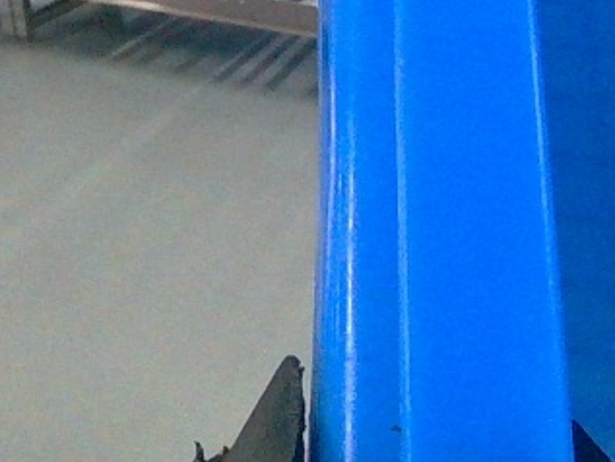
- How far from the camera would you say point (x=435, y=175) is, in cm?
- 7.9 cm
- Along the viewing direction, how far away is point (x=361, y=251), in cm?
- 8.7 cm
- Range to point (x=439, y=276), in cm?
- 7.6 cm
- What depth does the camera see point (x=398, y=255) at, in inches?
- 3.4 in
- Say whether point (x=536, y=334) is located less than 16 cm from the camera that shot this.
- yep
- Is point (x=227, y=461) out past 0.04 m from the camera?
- yep
